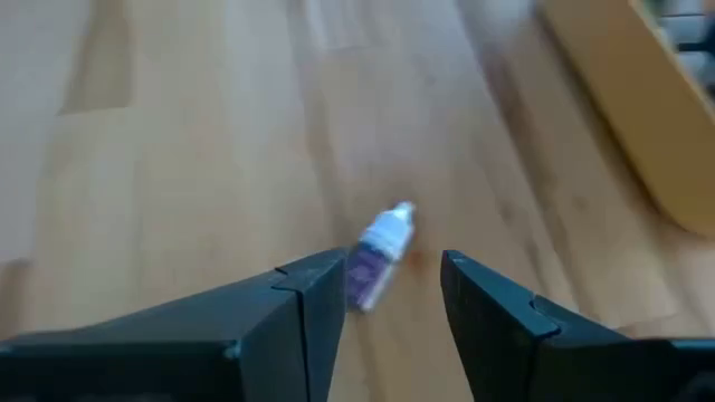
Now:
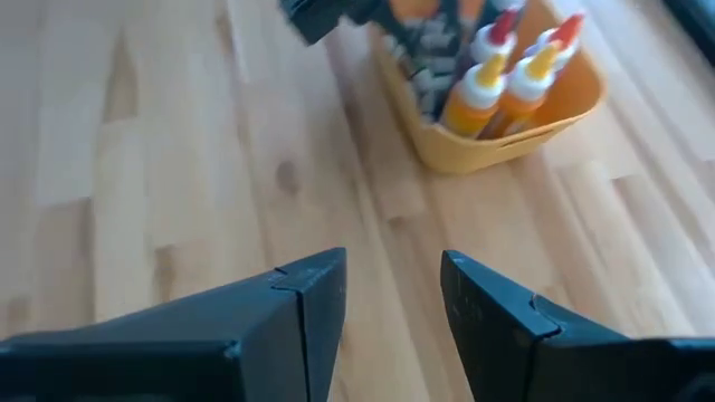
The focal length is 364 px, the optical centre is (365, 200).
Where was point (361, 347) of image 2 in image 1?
out of view
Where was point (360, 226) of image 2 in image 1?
hidden
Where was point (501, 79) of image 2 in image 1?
out of view
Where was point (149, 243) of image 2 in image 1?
hidden
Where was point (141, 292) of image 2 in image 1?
out of view
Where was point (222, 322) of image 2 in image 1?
on the gripper
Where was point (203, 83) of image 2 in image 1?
[251, 45]
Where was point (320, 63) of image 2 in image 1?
[449, 19]
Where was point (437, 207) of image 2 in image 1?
[698, 300]
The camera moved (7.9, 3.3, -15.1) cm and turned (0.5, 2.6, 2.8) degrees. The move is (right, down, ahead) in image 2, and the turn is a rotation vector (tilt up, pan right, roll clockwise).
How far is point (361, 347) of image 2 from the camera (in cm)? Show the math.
Same point in image 1: out of view, so can't triangulate
Depth by eye: about 27.1 cm
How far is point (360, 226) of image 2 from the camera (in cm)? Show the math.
Same point in image 1: hidden, so can't triangulate
Depth by eye: about 30.5 cm
